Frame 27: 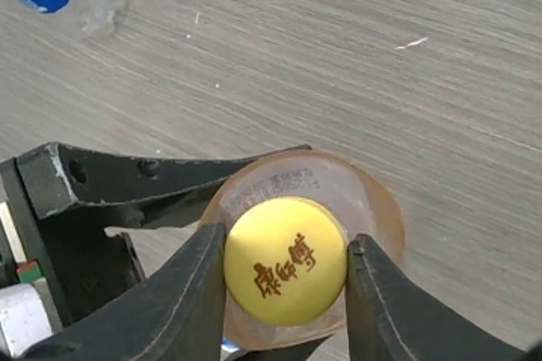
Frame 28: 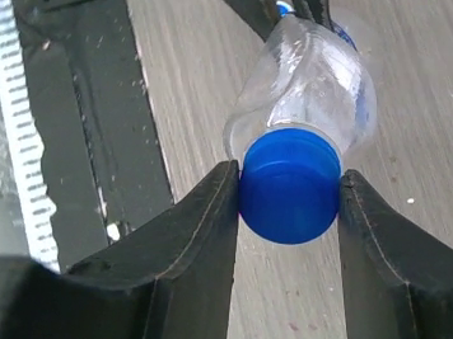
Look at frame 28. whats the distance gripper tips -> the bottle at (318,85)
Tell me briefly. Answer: 51 millimeters away.
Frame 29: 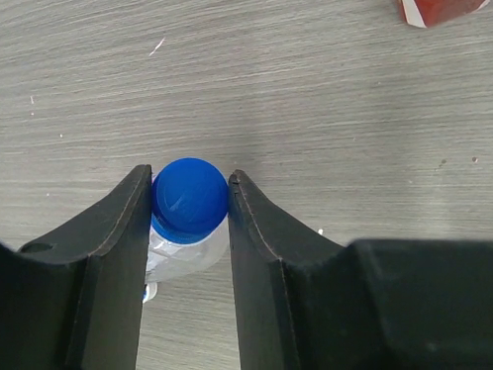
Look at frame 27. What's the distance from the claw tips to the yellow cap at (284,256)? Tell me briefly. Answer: 18 millimeters from the fingertips.
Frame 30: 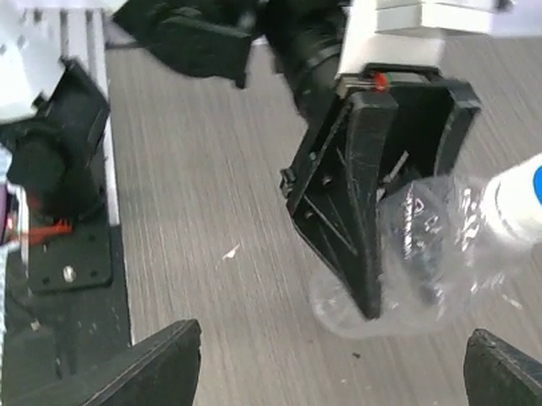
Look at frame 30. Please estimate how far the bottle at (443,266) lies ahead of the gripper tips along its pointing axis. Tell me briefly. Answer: The bottle at (443,266): 70 millimeters.
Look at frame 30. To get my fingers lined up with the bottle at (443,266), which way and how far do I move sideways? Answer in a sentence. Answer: It's 50 millimeters right.
